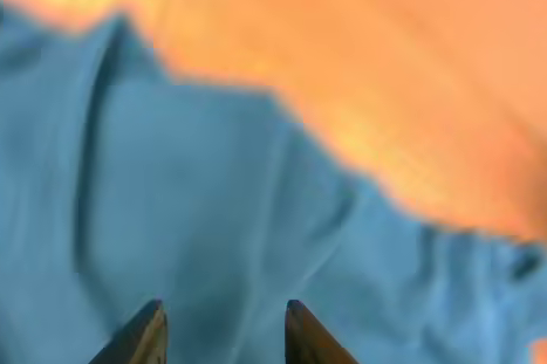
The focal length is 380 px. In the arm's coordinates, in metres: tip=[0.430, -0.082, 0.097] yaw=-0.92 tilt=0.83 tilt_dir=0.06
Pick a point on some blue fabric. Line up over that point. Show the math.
Blue fabric: at (81, 187)
Going straight down, the gripper lands at: (110, 290)
Error right in the image: about -0.018 m
Error up in the image: about 0.050 m
Image right, in the arm's axes = (cos(yaw), sin(yaw)) = (cos(-0.92), sin(-0.92)) = (0.606, -0.796)
Image up, in the arm's axes = (-sin(yaw), cos(yaw)) = (0.796, 0.606)
Move = error right * image right + error up * image up = -0.018 * (0.606, -0.796) + 0.050 * (0.796, 0.606) = (0.029, 0.045) m
Goal = tip + move = (0.430, -0.082) + (0.029, 0.045) = (0.459, -0.037) m
Distance to move = sqrt(0.029^2 + 0.045^2) = 0.054 m
Lined up already (within 0.02 m)? 0.054 >= 0.02, so no
